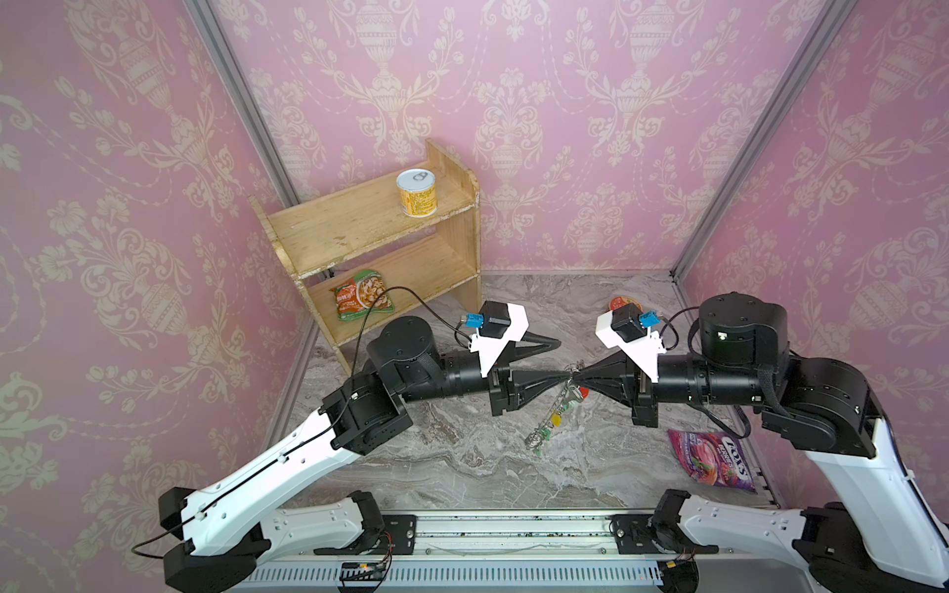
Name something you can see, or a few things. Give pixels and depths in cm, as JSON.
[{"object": "wooden two-tier shelf", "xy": [366, 256], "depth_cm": 68.9}]
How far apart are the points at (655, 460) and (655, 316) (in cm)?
60.9
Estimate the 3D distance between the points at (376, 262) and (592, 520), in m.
0.794
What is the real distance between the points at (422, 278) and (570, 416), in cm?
50.5
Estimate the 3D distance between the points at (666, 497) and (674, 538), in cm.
6.7
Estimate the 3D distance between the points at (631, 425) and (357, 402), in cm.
71.7
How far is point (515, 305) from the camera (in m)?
0.400
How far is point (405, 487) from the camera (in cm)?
80.9
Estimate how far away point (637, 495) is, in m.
0.796
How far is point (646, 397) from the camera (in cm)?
40.4
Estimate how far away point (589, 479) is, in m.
0.814
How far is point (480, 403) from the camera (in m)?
0.935
